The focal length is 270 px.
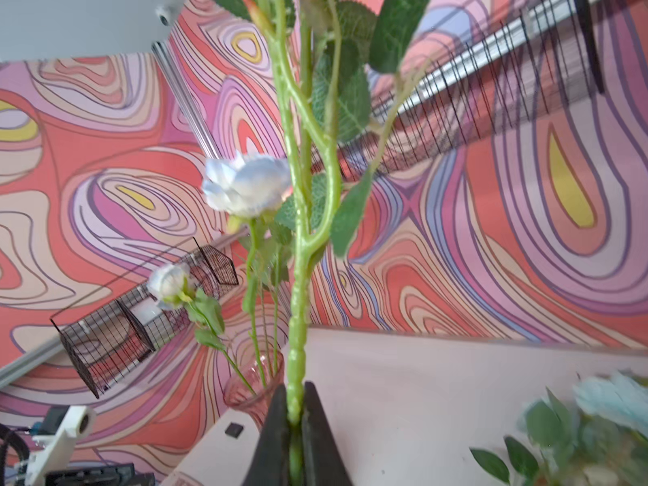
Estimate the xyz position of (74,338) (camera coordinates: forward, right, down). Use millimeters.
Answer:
(529, -546, 195)

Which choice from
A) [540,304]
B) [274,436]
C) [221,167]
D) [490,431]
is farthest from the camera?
[540,304]

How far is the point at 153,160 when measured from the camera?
72.4 centimetres

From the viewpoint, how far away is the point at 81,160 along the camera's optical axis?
0.602m

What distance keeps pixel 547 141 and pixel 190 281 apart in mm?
583

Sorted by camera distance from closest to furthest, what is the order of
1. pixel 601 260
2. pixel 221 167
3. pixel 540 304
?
pixel 221 167 → pixel 601 260 → pixel 540 304

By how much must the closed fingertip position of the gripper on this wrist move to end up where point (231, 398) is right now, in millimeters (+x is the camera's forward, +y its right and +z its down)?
(273, -118, 153)

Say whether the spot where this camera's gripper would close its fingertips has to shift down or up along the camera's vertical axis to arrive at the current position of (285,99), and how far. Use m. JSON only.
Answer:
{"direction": "up", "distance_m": 0.091}

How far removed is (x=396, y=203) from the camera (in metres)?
0.599

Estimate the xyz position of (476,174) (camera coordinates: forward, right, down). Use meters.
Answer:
(0.496, 0.254, -0.108)

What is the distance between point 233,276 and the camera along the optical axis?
69.6 centimetres

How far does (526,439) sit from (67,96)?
3.578ft

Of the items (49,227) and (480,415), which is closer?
(480,415)

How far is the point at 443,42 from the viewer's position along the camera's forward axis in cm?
44.5

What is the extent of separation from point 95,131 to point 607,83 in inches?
38.18

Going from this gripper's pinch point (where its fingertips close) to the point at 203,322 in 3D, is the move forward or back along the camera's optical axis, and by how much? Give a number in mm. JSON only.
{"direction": "forward", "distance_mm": 327}

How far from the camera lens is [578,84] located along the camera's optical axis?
0.389 m

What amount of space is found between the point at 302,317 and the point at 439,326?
65.0 centimetres

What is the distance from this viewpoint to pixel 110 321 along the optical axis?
23.00 inches

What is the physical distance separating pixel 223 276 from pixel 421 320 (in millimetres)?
552

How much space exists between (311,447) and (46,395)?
0.775 m

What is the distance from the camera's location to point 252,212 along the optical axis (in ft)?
0.773

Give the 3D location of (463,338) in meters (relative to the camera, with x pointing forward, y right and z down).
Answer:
(0.605, 0.283, 0.186)

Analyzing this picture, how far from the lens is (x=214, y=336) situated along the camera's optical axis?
410 mm

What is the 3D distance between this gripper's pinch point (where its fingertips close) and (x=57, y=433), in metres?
0.387

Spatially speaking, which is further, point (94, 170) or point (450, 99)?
point (94, 170)
